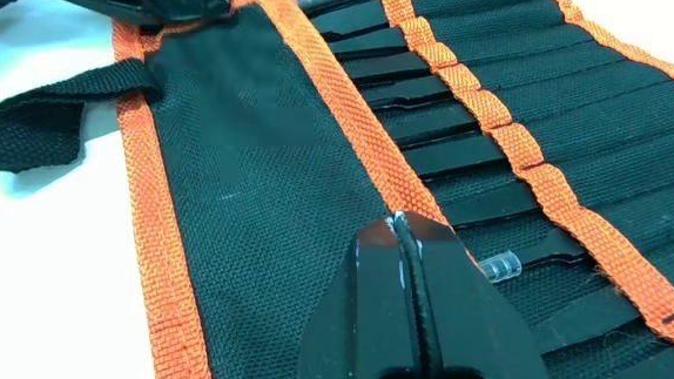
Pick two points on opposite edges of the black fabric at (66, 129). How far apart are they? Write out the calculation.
Actual span ≈ 2.1 cm
Edges: (52, 84), (76, 157)
Span in the image = √((76 − 52)² + (157 − 84)²) = 77 px
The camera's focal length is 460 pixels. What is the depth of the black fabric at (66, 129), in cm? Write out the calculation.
Depth = focal length × actual span / span in the image = 460 × 2.1 / 77 = 12.5 cm
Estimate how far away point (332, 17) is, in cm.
15.7
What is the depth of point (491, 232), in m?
0.110
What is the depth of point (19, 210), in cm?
11.3
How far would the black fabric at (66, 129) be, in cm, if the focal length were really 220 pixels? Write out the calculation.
Depth = focal length × actual span / span in the image = 220 × 2.1 / 77 = 6.0 cm
